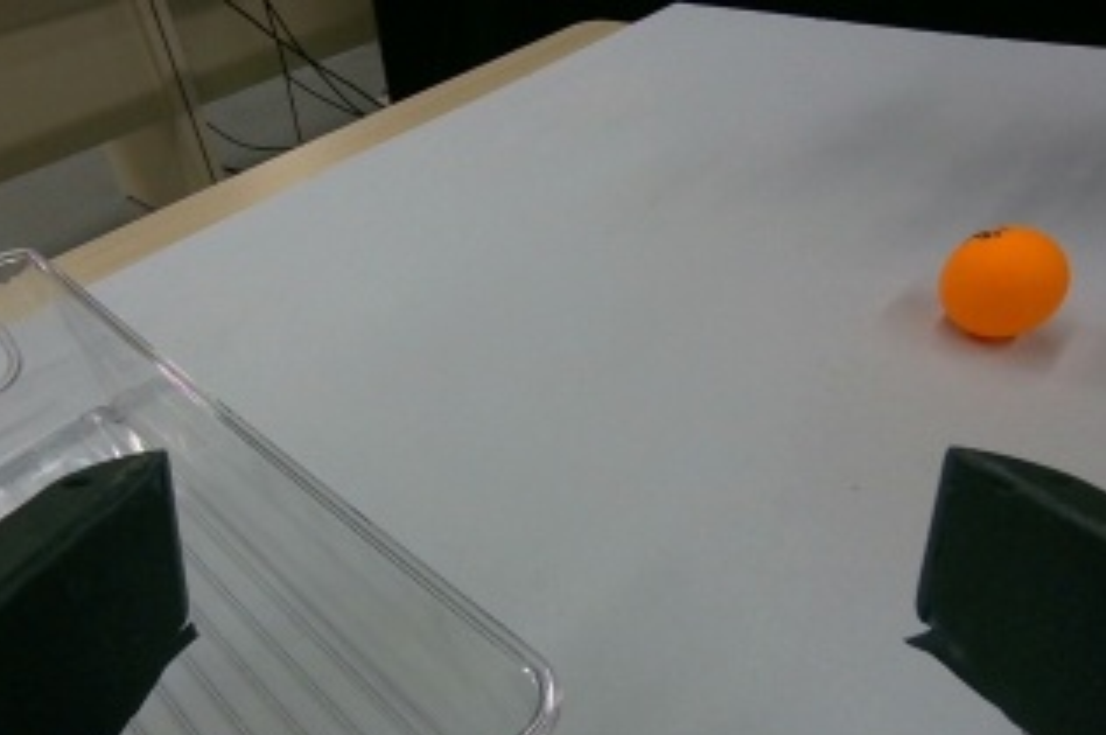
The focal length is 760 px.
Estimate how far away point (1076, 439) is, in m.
0.260
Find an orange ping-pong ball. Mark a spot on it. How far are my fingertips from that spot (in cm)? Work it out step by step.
Where the fingertips would meet: pixel (554, 470), depth ~ 11.4 cm
Orange ping-pong ball: pixel (1006, 274), depth ~ 27.1 cm
Forward = object depth - fingertip depth = 27.1 - 11.4 = 15.7 cm
Right of the fingertips ~ 17.6 cm
Down from the fingertips ~ -6.0 cm
Distance = sqrt(forward**2 + right**2 + down**2) = sqrt(15.7**2 + 17.6**2 + (-6.0)**2) = 24.3 cm
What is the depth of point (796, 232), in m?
0.376
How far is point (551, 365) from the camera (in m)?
0.311
